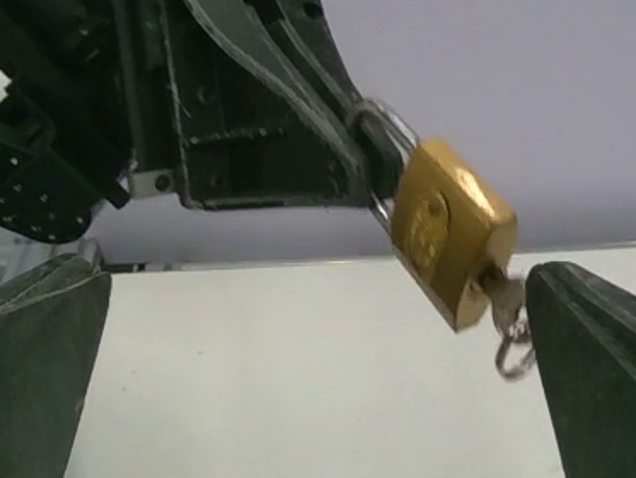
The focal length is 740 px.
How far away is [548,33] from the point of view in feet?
2.317

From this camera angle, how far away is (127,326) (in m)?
0.736

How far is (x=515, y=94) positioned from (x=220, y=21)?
0.577 metres

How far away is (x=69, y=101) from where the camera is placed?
1.069 ft

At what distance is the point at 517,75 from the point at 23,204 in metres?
0.530

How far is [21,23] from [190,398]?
0.433m

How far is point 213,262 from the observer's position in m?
0.847

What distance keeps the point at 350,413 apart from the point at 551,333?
1.768ft

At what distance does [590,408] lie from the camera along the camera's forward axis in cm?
11.7

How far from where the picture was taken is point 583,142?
793 millimetres

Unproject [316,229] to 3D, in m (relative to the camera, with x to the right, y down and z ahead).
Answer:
(-0.002, -0.012, 0.827)

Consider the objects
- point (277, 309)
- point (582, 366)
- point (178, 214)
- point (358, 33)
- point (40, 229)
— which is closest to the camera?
point (582, 366)

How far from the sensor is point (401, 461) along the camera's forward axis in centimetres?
61.9

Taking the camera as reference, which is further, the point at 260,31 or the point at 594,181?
the point at 594,181

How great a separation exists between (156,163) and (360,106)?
0.086 m

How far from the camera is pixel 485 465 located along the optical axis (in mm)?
617

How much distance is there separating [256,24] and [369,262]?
0.600m

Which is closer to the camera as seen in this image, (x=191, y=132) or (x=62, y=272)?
(x=62, y=272)

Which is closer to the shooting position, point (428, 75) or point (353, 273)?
point (428, 75)

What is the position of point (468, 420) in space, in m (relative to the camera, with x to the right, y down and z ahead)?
(0.131, 0.157, 0.651)

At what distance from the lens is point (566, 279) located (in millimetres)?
129

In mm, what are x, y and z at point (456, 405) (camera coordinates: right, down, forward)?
(123, 146, 664)

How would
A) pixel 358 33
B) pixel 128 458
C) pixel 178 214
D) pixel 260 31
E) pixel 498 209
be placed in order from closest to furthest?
pixel 498 209 → pixel 260 31 → pixel 128 458 → pixel 358 33 → pixel 178 214
